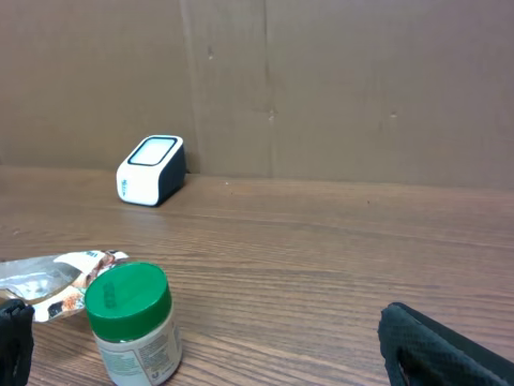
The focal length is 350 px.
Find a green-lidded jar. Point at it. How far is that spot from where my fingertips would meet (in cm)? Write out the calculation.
Where the fingertips would meet: at (213, 319), depth ≈ 9.5 cm
Green-lidded jar: at (127, 298), depth ≈ 26.3 cm
Forward = object depth − fingertip depth = 26.3 − 9.5 = 16.8 cm
Right of the fingertips ≈ -6.5 cm
Down from the fingertips ≈ 4.6 cm
Total distance = √(forward² + right² + down²) = √(16.8² + (-6.5)² + 4.6²) = 18.6 cm
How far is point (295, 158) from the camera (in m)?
0.62
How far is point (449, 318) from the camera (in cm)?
31.6
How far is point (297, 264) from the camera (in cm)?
41.2
